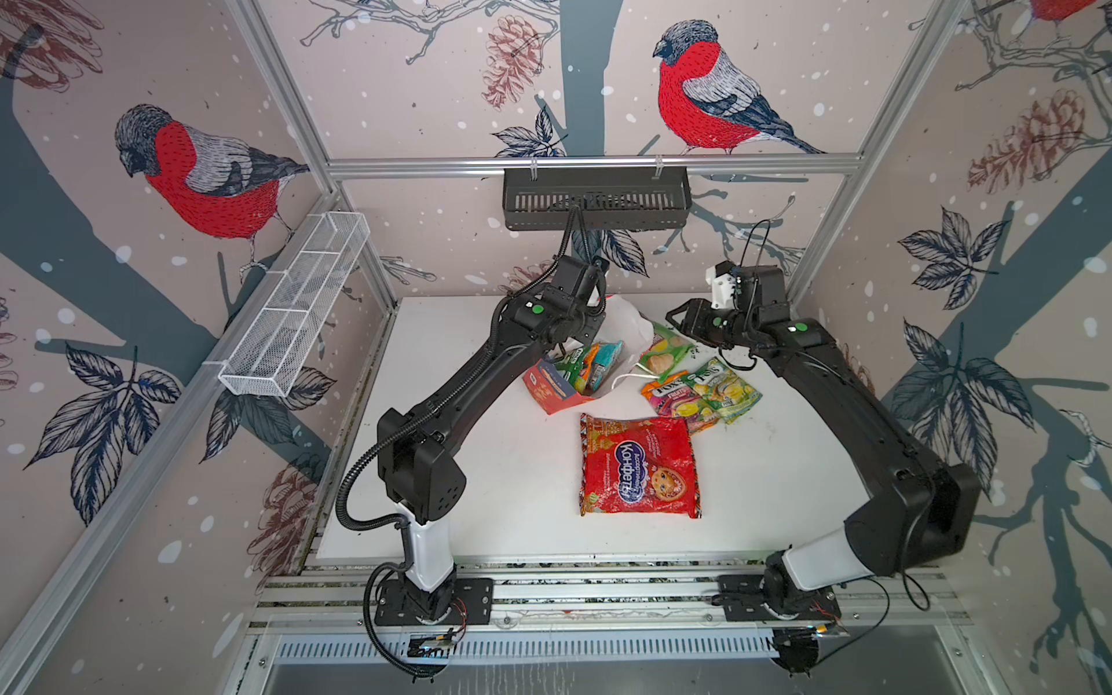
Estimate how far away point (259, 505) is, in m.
0.78
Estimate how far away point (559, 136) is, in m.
0.93
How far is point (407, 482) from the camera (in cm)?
49.4
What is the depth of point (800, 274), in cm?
119.4
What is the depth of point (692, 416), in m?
0.95
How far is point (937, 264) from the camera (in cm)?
74.7
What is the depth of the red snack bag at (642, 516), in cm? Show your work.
Endpoints: (580, 515), (703, 516)
Real span ≈ 23.5 cm
Apparent span = √((703 - 580)² + (516 - 515)²) = 123 px
Focal length ≈ 420 px
Depth = focal length × real span / apparent span = 420 × 23.5 / 123 = 80.2 cm
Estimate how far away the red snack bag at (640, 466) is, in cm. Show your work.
Endpoints: (582, 464), (697, 468)
Real span ≈ 23.4 cm
Apparent span = √((697 - 582)² + (468 - 464)²) = 115 px
Depth = focal length × real span / apparent span = 420 × 23.4 / 115 = 85.5 cm
